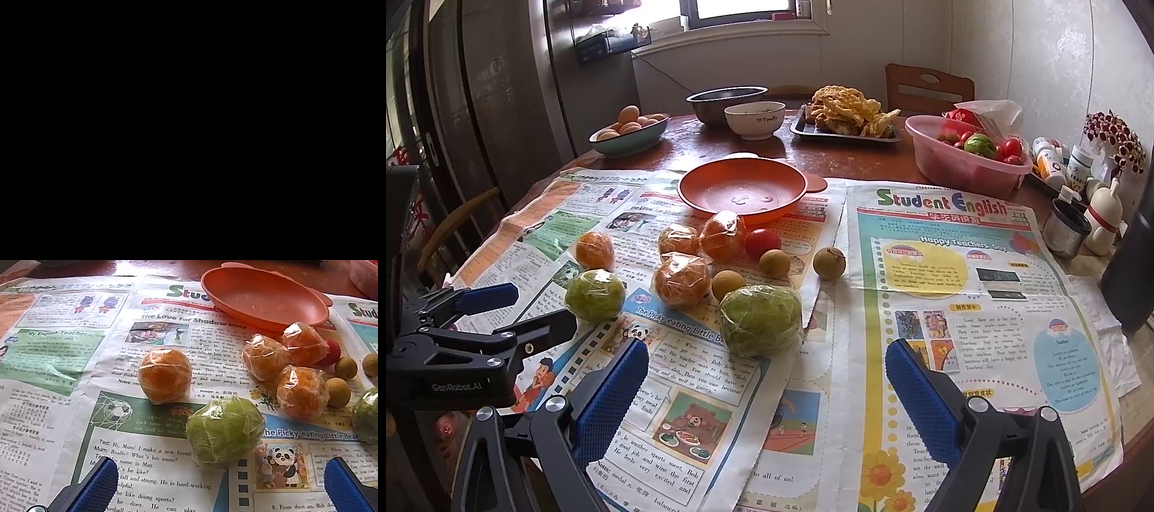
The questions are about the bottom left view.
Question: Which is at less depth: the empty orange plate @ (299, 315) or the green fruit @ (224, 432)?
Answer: green fruit

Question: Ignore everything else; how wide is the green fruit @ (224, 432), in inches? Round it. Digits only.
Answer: 2

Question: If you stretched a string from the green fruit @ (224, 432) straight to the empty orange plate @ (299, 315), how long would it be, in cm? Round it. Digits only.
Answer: 22

